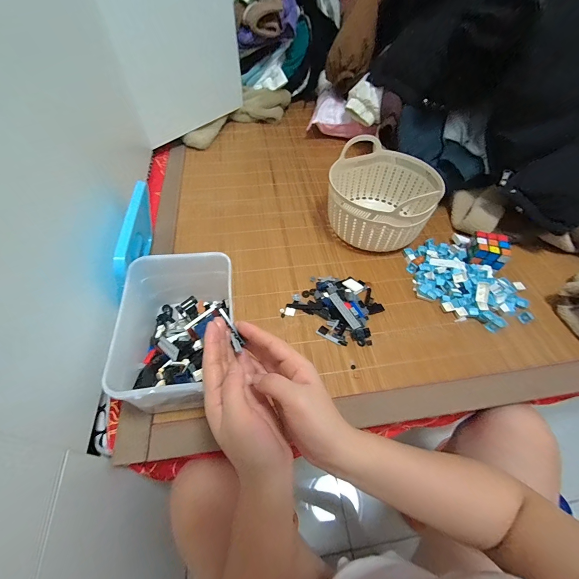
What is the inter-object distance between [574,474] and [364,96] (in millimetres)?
1282

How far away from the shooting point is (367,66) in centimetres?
81.0

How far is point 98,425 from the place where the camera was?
1.318 feet

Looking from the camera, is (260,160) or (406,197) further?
(260,160)

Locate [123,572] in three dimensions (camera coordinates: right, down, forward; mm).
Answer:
(-200, 341, 348)

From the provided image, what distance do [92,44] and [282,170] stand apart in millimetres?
469

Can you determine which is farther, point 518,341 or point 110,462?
point 518,341

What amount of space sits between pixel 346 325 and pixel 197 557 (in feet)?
1.240

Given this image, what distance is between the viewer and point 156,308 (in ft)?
1.688

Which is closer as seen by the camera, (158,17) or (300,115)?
(158,17)

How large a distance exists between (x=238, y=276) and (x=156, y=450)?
0.315 meters

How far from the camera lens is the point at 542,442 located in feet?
1.437

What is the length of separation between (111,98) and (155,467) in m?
0.757

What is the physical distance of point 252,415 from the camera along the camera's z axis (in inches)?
9.89

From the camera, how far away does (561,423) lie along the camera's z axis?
915 mm

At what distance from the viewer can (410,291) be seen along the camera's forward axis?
1.860 feet

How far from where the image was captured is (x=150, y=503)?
1.358 ft

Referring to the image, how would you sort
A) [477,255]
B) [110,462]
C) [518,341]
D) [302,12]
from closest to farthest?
1. [110,462]
2. [518,341]
3. [477,255]
4. [302,12]

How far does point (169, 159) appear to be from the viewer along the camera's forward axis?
817mm

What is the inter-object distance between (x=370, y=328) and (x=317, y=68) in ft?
3.050

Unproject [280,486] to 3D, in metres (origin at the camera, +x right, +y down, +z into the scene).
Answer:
(-0.008, 0.170, 0.250)

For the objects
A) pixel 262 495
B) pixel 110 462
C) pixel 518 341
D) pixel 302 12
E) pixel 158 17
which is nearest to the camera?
pixel 262 495

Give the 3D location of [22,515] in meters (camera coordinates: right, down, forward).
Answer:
(-0.249, 0.211, 0.269)
